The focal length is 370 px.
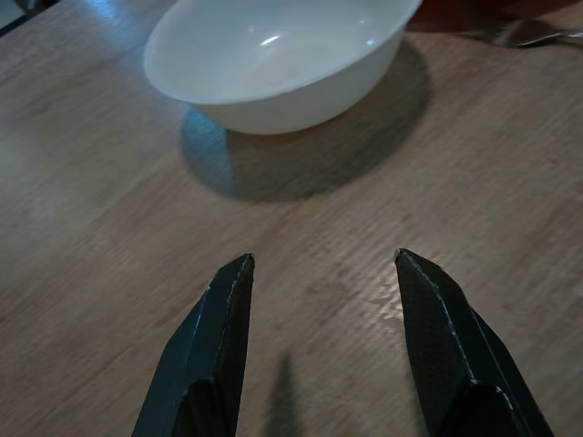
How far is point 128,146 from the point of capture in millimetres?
232

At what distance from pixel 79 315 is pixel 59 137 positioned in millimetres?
154

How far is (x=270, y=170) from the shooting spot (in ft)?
0.612

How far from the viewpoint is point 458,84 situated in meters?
0.184

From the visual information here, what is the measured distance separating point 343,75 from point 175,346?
12.4 centimetres

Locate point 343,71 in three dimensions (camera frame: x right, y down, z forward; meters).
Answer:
(0.020, -0.059, 0.151)

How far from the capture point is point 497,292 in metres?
0.126

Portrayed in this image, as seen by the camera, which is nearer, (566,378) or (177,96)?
(566,378)

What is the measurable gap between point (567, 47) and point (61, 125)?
0.316 m

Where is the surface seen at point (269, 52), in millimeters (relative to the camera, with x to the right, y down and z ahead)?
(-17, -107, 239)

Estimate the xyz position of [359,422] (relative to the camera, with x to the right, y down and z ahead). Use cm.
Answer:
(2.0, 6.4, 11.7)

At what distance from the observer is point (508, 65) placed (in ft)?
0.600

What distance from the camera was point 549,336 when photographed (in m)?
0.114

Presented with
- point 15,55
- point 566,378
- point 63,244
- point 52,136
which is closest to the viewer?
point 566,378

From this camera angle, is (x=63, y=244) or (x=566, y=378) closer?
(x=566, y=378)

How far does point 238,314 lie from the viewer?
84 mm

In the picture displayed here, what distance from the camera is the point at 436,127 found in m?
0.173

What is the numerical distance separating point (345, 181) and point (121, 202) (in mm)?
123

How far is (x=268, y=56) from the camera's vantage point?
238 mm

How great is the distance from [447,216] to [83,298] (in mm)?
167

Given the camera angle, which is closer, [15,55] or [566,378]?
[566,378]

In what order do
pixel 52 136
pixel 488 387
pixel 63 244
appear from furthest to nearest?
pixel 52 136 → pixel 63 244 → pixel 488 387

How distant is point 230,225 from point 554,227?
0.130 meters
